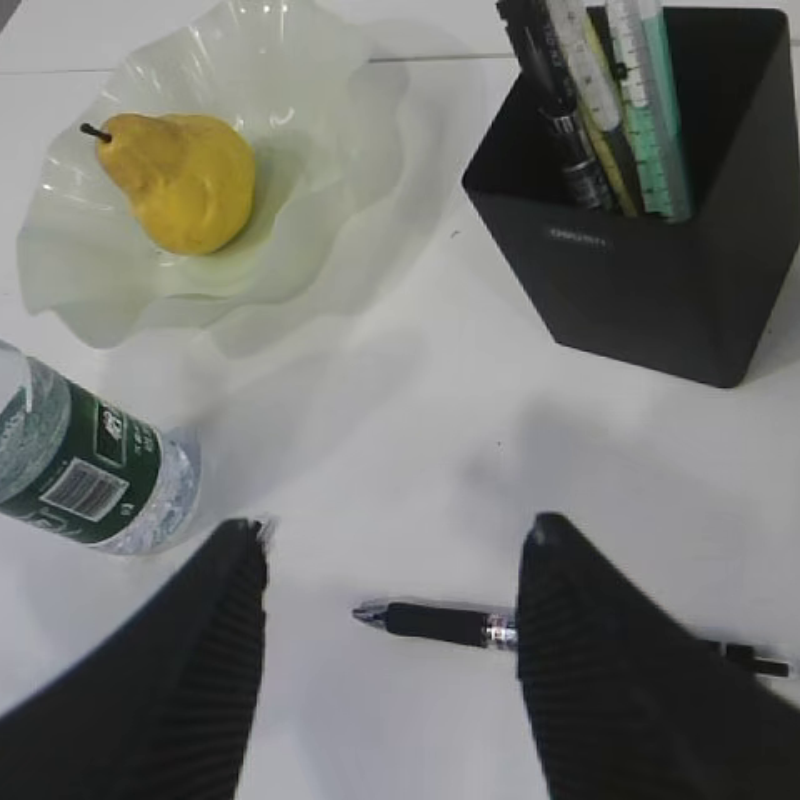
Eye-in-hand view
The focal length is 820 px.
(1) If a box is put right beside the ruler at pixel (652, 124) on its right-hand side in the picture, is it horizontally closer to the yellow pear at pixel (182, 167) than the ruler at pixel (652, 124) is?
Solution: no
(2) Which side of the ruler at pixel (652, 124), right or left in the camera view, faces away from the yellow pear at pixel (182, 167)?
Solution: right
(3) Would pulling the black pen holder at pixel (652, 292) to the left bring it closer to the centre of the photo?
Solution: yes
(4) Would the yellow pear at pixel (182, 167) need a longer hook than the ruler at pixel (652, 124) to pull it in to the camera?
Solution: yes
